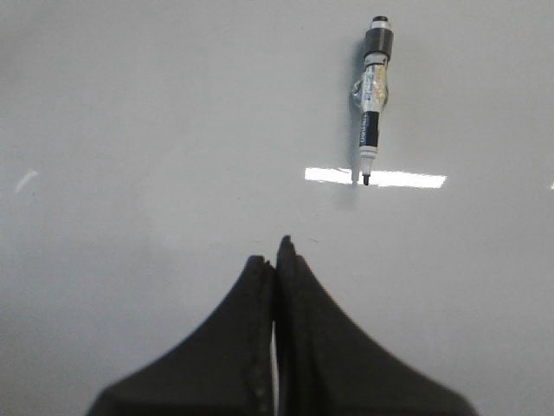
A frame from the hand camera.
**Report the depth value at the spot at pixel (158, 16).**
The depth is 36.4cm.

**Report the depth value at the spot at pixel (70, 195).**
The depth is 36.1cm.

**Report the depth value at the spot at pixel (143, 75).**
The depth is 36.3cm.

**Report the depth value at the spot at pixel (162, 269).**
The depth is 36.0cm.

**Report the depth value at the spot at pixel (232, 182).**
The depth is 36.2cm.

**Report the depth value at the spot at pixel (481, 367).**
The depth is 35.5cm.

